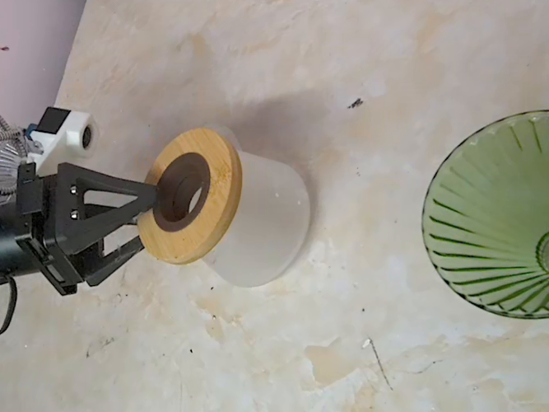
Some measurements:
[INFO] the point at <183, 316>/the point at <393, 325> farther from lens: point at <183, 316>
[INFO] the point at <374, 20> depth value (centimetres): 48.7
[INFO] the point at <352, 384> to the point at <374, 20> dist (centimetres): 27.6
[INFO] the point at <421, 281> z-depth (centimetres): 39.2
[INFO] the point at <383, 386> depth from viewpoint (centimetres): 38.2
